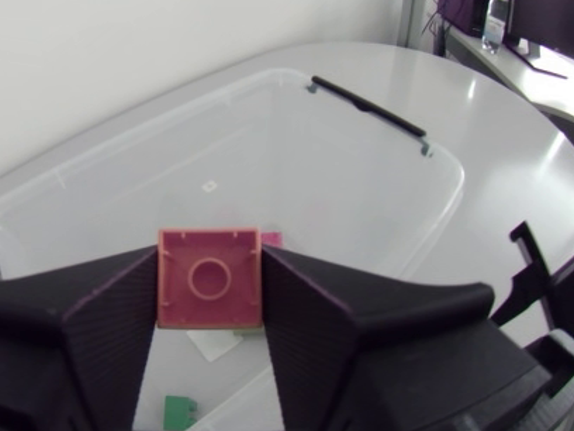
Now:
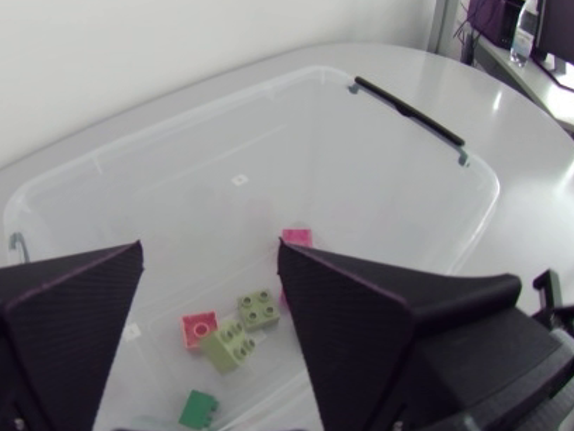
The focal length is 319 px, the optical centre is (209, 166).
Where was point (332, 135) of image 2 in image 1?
[294, 136]
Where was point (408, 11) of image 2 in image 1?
[377, 8]
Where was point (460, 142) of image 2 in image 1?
[421, 133]
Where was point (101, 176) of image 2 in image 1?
[66, 190]
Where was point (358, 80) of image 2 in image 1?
[315, 80]
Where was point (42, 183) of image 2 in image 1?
[10, 200]
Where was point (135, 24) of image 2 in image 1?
[102, 38]
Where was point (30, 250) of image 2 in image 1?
[2, 265]
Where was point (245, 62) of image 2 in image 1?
[214, 69]
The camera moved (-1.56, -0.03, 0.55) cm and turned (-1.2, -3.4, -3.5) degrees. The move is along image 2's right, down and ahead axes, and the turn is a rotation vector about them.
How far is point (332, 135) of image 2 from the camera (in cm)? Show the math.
Same point in image 1: (294, 136)
Lens distortion: too large to triangulate
Depth: about 27.5 cm
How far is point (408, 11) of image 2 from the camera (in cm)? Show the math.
Same point in image 1: (377, 8)
Lens distortion: too large to triangulate
Depth: about 92.8 cm
